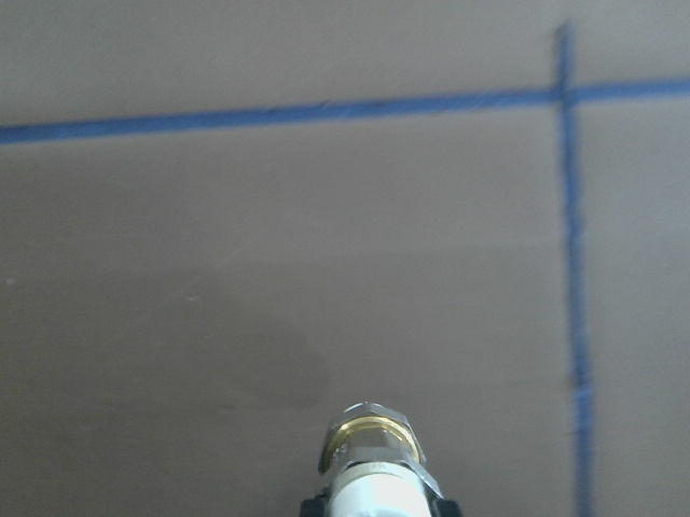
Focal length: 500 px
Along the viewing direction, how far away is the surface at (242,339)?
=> About 30.0 cm
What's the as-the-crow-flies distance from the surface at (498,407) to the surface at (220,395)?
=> About 16.7 cm
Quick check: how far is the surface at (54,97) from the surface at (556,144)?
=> About 30.6 cm
